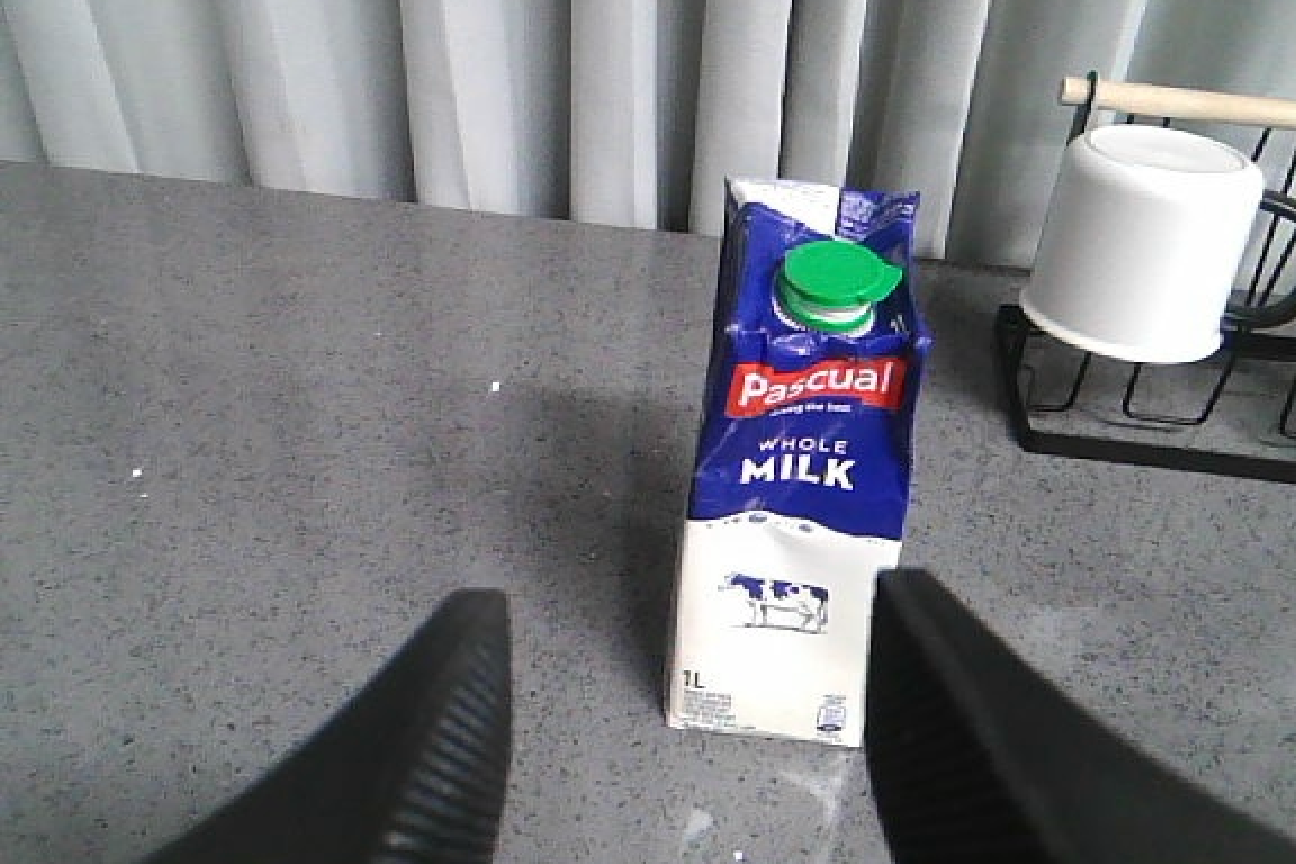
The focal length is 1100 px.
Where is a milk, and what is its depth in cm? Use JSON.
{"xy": [802, 489], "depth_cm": 35.8}
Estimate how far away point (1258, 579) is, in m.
0.518
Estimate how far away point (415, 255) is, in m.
0.702
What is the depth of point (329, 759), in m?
0.082
